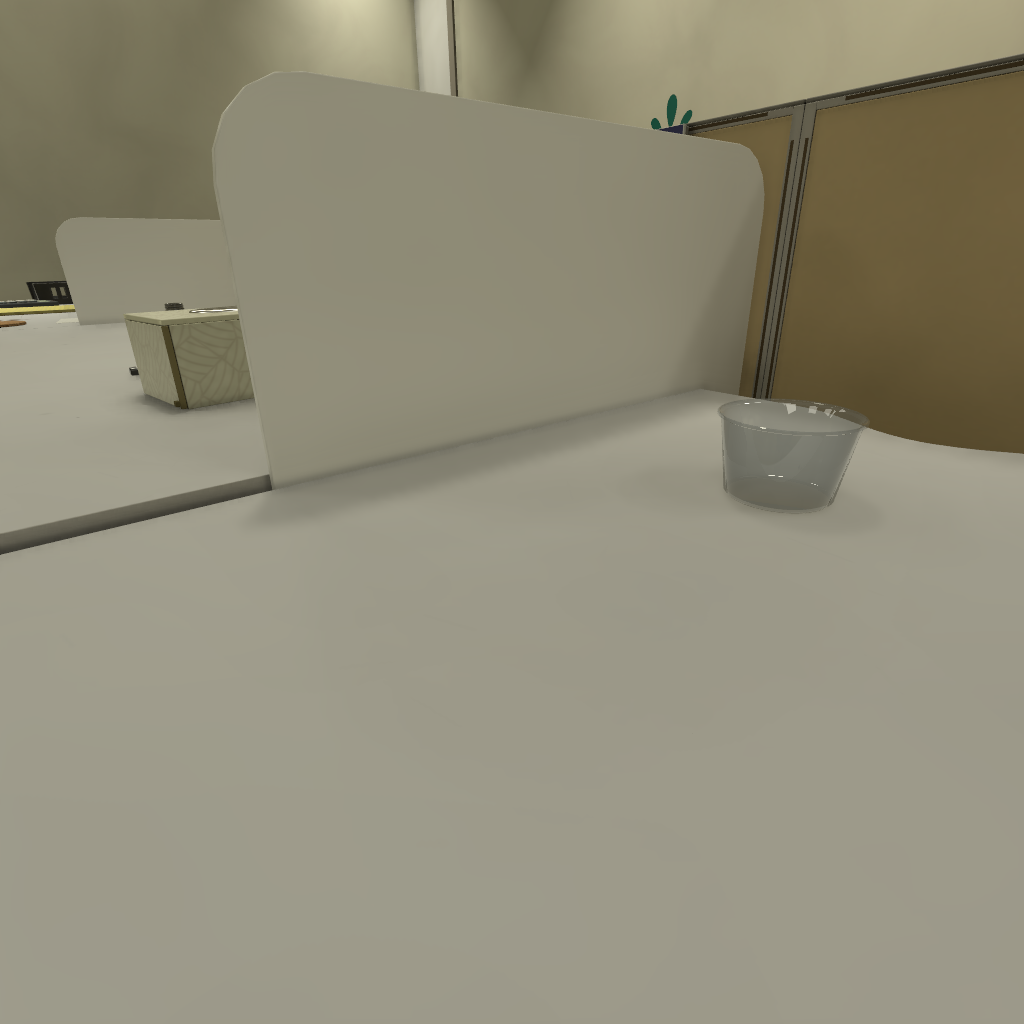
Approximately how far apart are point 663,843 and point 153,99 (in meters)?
3.178

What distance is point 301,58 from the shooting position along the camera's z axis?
262.8 centimetres

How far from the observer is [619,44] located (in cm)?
204.9

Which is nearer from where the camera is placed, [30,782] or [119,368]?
[30,782]

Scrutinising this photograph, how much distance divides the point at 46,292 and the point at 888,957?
242.2 cm

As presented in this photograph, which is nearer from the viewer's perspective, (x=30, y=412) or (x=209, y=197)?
(x=30, y=412)

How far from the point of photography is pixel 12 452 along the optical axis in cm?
39.5

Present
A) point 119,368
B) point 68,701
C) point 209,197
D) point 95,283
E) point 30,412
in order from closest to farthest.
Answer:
point 68,701 < point 30,412 < point 119,368 < point 95,283 < point 209,197

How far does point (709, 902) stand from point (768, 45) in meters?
2.224

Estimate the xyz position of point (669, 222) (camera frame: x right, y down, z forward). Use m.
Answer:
(0.130, -0.238, 0.483)

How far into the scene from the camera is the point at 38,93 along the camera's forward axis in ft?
7.057

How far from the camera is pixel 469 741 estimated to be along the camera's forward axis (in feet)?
0.533

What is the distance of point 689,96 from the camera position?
190.4 centimetres

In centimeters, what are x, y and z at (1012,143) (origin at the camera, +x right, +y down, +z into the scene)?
(37.1, -27.3, 43.5)

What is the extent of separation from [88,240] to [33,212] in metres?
1.556

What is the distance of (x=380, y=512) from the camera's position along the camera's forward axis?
0.310m

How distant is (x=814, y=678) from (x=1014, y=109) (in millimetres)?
505

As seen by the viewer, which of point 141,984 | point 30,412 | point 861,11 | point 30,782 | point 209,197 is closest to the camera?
point 141,984

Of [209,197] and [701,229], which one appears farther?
[209,197]

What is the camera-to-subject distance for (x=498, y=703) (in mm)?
176

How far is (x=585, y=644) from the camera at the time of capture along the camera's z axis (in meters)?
0.202

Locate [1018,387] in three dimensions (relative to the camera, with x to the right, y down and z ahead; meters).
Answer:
(0.405, -0.099, 0.469)

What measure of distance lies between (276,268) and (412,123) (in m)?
0.115
